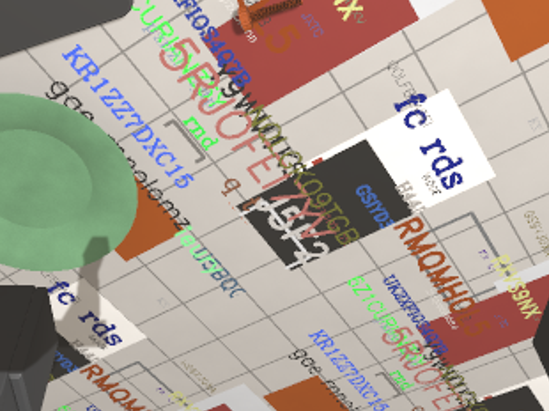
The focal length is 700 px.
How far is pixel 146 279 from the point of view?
1.777ft

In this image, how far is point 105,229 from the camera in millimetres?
494

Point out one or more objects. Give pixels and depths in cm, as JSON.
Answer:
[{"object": "bolt", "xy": [264, 11], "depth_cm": 40.1}, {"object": "plate", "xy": [25, 181], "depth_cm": 47.5}]

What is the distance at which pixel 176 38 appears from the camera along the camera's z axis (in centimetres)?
41.9

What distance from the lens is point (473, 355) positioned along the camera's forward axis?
0.607 metres

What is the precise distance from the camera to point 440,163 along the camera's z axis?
48.3cm
